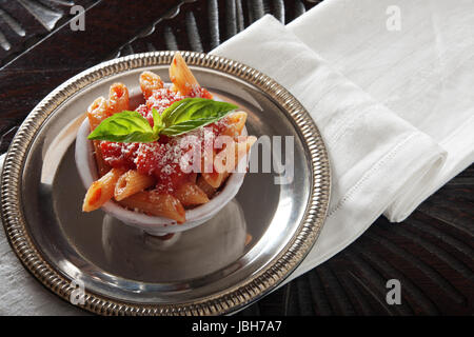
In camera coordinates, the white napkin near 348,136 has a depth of 565 mm.
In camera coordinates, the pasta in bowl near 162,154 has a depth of 491 mm.
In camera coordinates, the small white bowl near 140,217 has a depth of 493 mm.
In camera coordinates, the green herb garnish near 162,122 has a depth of 495 mm.
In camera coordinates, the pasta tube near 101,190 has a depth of 484 mm.
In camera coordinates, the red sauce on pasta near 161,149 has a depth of 492 mm.
